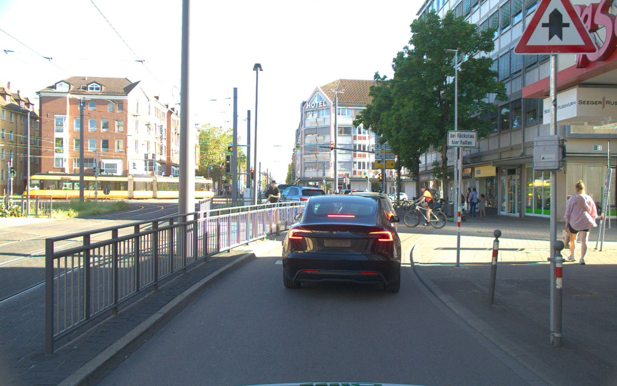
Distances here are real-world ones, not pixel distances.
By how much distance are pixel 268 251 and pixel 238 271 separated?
2.94 metres

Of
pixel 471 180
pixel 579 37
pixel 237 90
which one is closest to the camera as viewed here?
pixel 579 37

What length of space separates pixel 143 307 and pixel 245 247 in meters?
6.17

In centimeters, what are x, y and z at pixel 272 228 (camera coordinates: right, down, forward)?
(-118, 105, 1489)

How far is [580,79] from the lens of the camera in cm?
913

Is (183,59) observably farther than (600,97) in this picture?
Yes

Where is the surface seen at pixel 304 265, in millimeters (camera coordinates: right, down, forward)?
(-134, 1034, 7423)

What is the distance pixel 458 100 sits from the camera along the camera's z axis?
3344 cm

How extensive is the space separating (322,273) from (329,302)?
410 mm

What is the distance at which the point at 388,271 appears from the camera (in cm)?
737

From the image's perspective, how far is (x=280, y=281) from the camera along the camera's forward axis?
28.5 ft

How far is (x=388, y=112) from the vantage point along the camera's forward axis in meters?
31.6

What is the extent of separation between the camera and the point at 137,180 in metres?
73.5

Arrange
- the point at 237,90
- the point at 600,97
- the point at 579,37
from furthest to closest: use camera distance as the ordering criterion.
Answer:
the point at 237,90 → the point at 600,97 → the point at 579,37

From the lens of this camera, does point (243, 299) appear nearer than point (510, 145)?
Yes

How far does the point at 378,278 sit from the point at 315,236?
3.49 feet

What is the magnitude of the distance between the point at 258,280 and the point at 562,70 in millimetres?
6440

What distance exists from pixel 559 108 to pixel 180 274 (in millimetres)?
7575

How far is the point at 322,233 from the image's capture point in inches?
296

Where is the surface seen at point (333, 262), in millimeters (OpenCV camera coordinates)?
(277, 980, 7373)

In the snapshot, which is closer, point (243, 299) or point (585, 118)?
point (243, 299)

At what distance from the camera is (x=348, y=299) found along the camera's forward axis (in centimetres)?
748

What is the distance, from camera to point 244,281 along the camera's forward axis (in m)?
8.62
